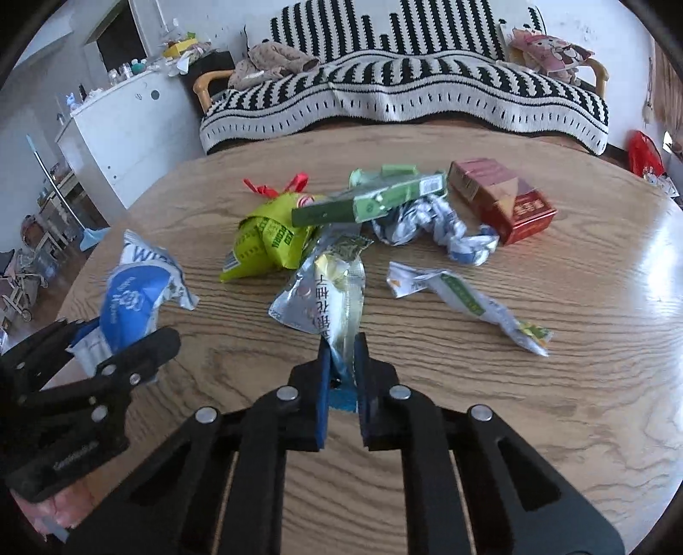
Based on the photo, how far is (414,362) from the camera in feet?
0.458

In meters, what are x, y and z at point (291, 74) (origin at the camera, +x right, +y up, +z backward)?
(-0.212, 0.852, -0.823)

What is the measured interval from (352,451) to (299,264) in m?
0.111

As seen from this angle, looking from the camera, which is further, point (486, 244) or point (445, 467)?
point (486, 244)

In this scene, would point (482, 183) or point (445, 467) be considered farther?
point (482, 183)

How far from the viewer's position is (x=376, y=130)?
0.343 meters

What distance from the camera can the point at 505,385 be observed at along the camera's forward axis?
118 millimetres

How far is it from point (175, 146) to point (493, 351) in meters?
1.718

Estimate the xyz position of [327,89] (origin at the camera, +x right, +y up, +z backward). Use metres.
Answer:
(-0.051, 0.631, -0.701)

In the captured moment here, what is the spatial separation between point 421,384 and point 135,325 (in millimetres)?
159

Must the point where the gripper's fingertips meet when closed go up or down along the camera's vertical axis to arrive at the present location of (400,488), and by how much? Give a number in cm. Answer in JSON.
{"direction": "down", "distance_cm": 6.8}

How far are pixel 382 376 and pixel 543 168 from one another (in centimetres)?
31.9

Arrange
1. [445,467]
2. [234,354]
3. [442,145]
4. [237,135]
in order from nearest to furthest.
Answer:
[445,467], [234,354], [442,145], [237,135]

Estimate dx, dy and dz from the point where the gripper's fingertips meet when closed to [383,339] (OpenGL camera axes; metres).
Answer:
(0.023, 0.001, -0.023)

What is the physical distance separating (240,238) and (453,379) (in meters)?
0.165

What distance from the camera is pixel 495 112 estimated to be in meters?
0.606

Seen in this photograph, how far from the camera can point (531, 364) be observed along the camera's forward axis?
120 mm

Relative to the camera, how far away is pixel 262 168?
335mm

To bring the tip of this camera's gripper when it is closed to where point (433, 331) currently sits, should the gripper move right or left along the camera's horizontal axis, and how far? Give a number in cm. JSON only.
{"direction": "right", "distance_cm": 5.3}

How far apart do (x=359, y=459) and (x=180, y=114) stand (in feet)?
5.953

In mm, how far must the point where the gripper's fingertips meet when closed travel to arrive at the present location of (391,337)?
36

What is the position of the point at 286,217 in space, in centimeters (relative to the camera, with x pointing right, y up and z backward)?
(-3.8, 4.1, -16.7)

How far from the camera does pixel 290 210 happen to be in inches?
6.81

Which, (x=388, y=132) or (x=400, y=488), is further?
(x=388, y=132)

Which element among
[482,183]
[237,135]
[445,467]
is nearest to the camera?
[445,467]

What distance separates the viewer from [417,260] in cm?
18.5

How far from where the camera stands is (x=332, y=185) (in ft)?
0.870
